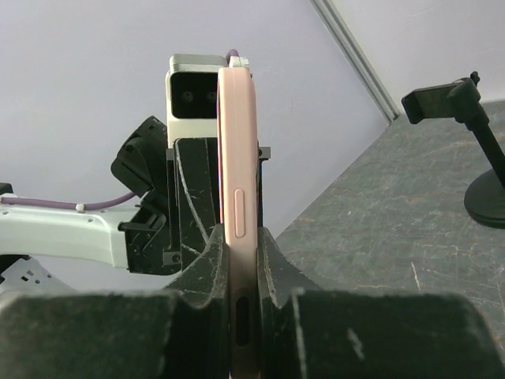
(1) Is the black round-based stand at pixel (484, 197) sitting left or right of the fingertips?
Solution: right
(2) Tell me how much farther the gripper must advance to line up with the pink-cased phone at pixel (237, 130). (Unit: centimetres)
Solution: 0.5 cm
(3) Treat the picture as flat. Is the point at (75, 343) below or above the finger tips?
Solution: below
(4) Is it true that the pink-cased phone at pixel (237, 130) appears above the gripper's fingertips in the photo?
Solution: yes
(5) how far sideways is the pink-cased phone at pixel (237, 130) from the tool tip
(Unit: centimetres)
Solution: left: 0.3 cm
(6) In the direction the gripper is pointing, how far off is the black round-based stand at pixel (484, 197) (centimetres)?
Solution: 16.9 cm
